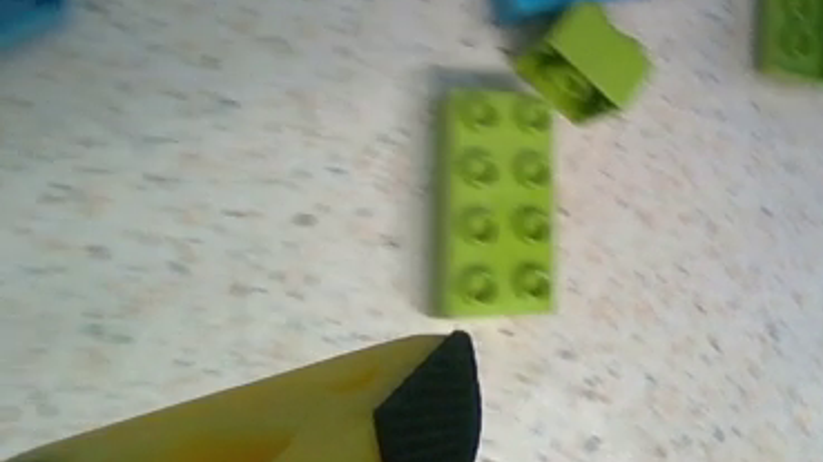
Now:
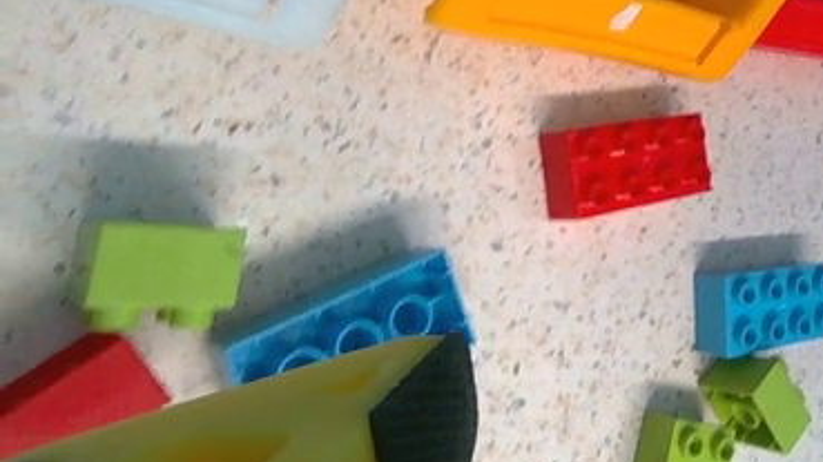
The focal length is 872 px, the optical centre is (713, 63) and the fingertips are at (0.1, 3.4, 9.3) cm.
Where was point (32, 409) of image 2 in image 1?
out of view
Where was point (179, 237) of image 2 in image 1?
out of view
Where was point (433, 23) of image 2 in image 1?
out of view
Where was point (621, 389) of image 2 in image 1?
[388, 77]
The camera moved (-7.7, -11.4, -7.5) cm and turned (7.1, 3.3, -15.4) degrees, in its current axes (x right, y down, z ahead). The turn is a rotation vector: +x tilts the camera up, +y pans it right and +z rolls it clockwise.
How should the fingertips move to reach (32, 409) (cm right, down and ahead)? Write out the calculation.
Same point in image 1: out of view, so can't triangulate
Estimated depth ≈ 18.6 cm
Right of the camera ≈ -14.7 cm
Down from the camera ≈ 7.5 cm
From the fingertips = (right, down, depth) - fingertips = (-14.7, 7.5, 18.6) - (0.1, 3.4, 9.3) = (-14.8, 4.1, 9.3) cm
Between the fingers? no
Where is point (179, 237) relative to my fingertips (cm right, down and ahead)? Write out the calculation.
Same point in image 1: out of view, so can't triangulate
Estimated depth ≈ 20.7 cm
Right of the camera ≈ -12.9 cm
Down from the camera ≈ 4.2 cm
From the fingertips = (right, down, depth) - fingertips = (-12.9, 4.2, 20.7) - (0.1, 3.4, 9.3) = (-13.0, 0.8, 11.4) cm
Between the fingers? no
